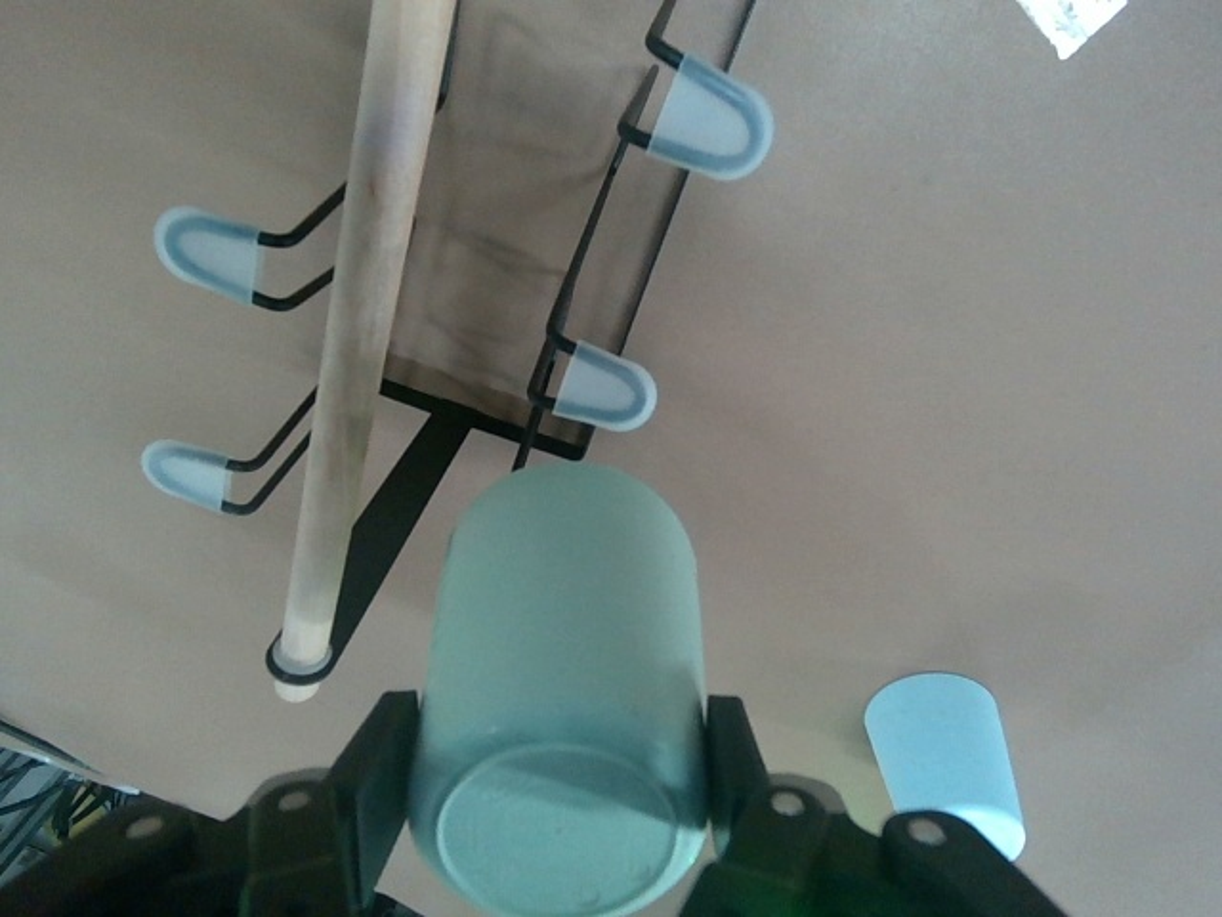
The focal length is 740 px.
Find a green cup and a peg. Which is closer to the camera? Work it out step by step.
Green cup: at (560, 700), depth: about 12.9 cm
Peg: at (610, 390), depth: about 18.9 cm
Compare the depths: 12.9 < 18.9
Closer to the camera: green cup
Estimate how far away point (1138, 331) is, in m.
0.313
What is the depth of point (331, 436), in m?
0.174
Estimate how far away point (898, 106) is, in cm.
27.9
